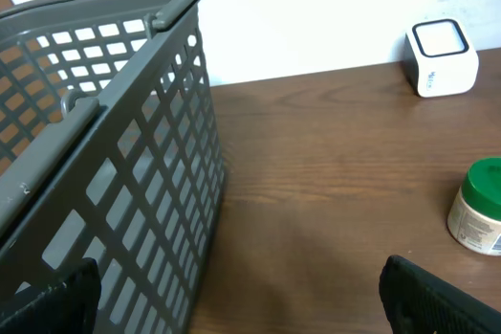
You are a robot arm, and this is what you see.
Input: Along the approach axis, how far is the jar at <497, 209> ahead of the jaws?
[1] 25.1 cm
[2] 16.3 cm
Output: 2
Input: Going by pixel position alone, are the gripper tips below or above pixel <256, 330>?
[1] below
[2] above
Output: 2
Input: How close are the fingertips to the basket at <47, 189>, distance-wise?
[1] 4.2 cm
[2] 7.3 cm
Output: 2
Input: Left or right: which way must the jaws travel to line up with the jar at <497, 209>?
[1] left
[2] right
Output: 2
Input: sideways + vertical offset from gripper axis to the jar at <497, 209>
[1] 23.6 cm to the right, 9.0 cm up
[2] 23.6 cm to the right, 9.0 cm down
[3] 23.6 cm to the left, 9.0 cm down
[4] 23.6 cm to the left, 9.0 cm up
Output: 2
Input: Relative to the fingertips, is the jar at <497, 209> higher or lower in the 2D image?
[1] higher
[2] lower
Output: 1
